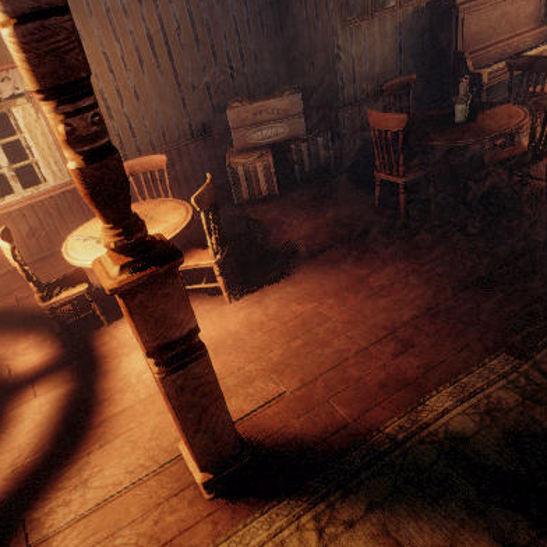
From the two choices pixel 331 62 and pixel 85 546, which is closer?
pixel 85 546

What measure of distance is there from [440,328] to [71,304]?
364 centimetres

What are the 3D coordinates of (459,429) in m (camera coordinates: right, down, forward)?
(1.17, 0.99, 2.85)

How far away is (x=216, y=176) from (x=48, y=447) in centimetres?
517

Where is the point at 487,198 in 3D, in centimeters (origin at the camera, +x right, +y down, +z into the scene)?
(248, -85, 541)

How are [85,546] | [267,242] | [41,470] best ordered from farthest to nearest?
[267,242]
[41,470]
[85,546]

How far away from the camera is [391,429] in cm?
294

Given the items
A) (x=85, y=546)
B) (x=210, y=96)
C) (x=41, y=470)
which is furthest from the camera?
(x=210, y=96)

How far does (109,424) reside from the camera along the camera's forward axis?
3.43 m

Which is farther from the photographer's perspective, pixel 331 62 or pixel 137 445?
pixel 331 62

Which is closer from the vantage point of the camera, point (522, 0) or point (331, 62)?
point (331, 62)

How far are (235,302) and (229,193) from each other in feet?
10.0

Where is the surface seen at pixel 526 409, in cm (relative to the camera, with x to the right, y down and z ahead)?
(160, 87, 289)

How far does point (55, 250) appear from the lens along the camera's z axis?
652cm

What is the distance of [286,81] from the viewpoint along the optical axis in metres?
7.58

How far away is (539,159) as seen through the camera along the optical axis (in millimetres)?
4762

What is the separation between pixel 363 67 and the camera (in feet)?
22.1

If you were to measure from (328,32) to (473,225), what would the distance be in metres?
3.41

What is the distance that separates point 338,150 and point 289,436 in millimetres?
5188

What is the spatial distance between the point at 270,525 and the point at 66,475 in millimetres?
1588

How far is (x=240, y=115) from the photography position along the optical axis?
6459 mm

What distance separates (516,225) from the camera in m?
4.81

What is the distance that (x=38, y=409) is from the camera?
372 cm
